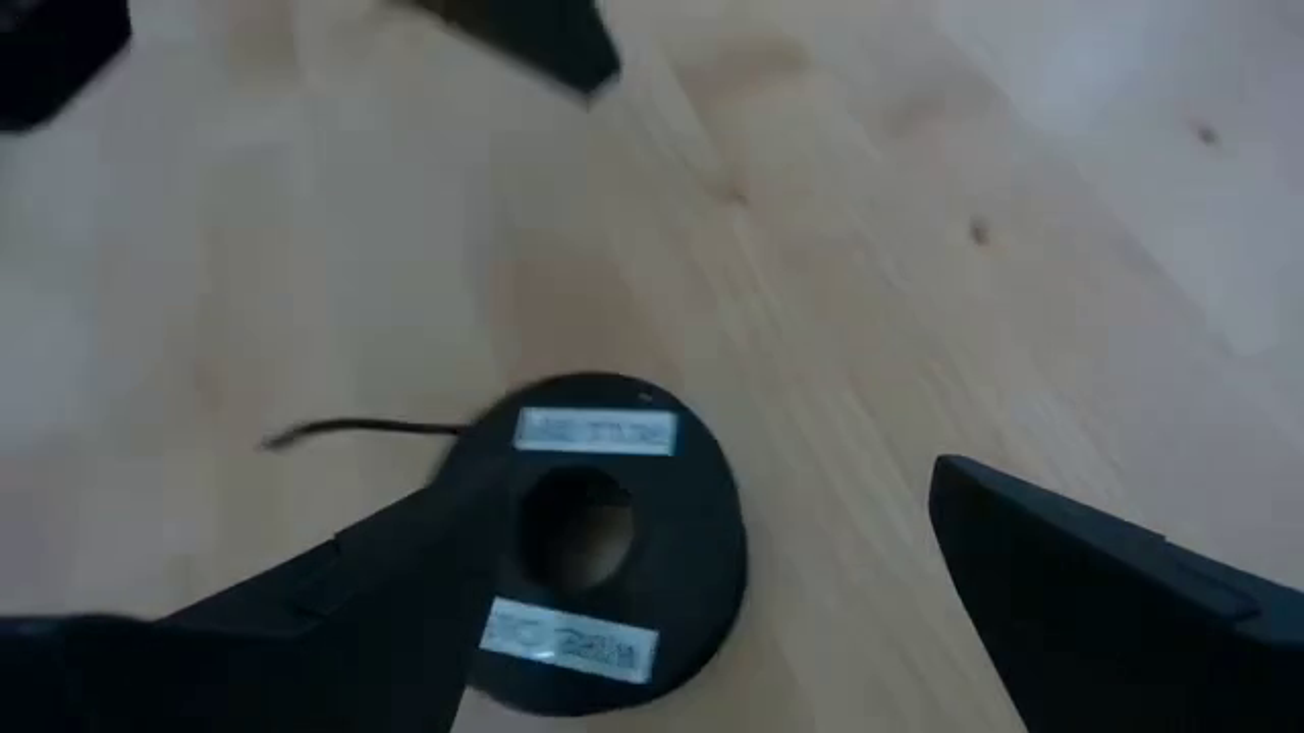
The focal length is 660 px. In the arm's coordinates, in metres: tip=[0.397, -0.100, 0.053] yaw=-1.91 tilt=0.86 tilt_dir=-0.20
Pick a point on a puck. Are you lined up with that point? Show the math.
Puck: pixel (591, 540)
Where the gripper would land if lowered vertically: (727, 511)
Error right in the image ≈ -0.033 m
Error up in the image ≈ 0.002 m
Image right, in the arm's axes = (cos(yaw), sin(yaw)) = (cos(-1.91), sin(-1.91)) = (-0.333, -0.943)
Image up, in the arm's axes = (-sin(yaw), cos(yaw)) = (0.943, -0.333)
Move = error right × image right + error up × image up = -0.033 × (-0.333, -0.943) + 0.002 × (0.943, -0.333) = (0.013, 0.030) m
Goal = tip + move = (0.397, -0.100) + (0.013, 0.030) = (0.410, -0.070) m
Length of the move = √(0.013² + 0.030²) = 0.033 m
Lined up (within 0.02 m)? 0.033 ≥ 0.02, so no
